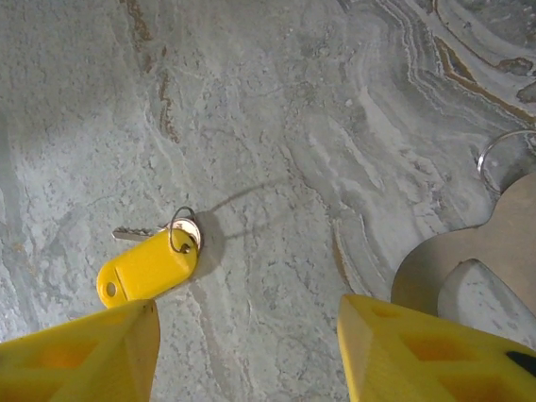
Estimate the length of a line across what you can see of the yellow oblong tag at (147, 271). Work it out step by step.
Physical span ≈ 2.2 cm
Edges: (135, 247), (160, 294)
Span in pixels = √((160 − 135)² + (294 − 247)²) = 53 px
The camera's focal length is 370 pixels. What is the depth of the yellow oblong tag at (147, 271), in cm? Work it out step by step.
Depth = focal length × physical span / span in pixels = 370 × 2.2 / 53 = 15.4 cm
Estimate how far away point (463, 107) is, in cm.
12.8
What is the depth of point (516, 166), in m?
0.120
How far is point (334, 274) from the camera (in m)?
0.131
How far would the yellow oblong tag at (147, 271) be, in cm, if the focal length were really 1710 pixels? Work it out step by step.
Depth = focal length × physical span / span in pixels = 1710 × 2.2 / 53 = 71.0 cm
